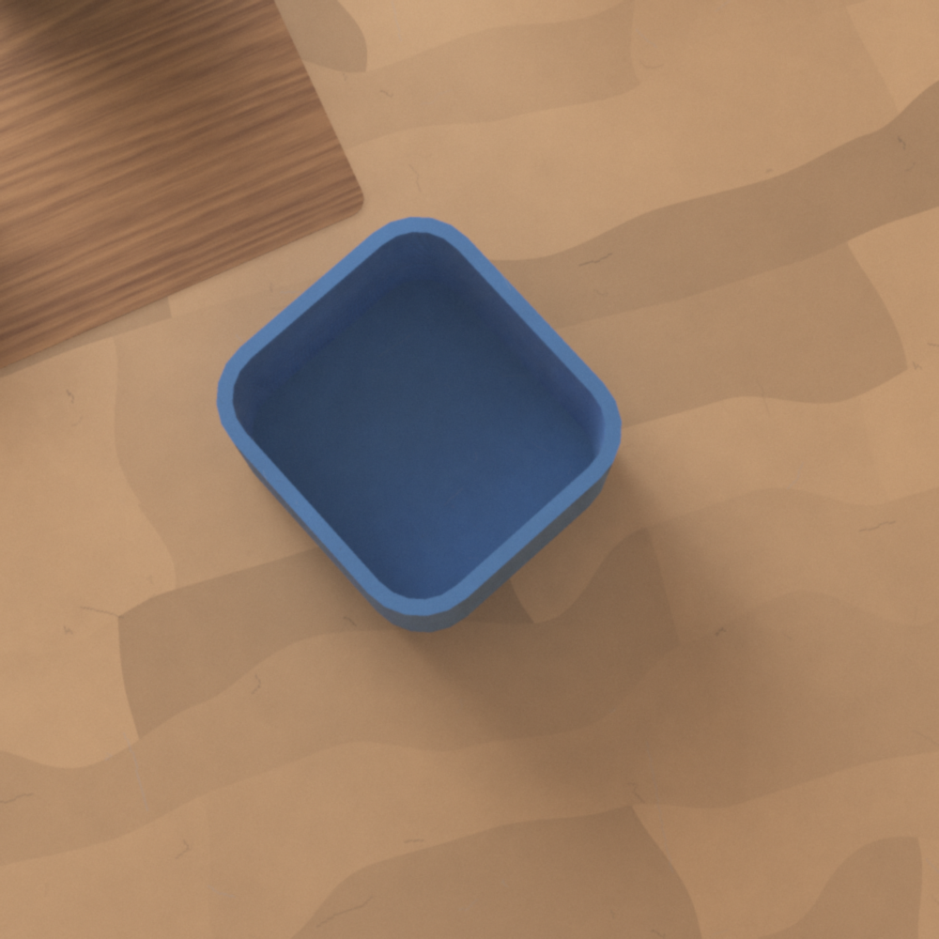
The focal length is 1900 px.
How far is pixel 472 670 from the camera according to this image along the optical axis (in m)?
0.802

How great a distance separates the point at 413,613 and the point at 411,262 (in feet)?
0.520

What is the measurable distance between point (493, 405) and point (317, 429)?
7.6cm

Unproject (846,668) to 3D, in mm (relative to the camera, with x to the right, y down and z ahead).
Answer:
(159, 84, 802)

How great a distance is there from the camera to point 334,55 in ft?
2.789

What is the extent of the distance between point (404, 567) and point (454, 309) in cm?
11.5

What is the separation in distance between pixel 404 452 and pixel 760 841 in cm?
22.2

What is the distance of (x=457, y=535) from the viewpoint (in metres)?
0.809

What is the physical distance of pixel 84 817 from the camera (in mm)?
792

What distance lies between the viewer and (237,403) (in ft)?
2.500

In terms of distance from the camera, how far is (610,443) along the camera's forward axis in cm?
74.5

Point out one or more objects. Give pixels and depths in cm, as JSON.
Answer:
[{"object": "bin", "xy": [421, 423], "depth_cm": 81.8}]

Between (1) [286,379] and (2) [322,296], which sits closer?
(2) [322,296]

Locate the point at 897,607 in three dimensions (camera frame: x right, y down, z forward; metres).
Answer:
(0.182, 0.058, 0.807)

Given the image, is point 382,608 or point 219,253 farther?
point 219,253

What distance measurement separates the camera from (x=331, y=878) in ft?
2.584

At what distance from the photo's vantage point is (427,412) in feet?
2.685
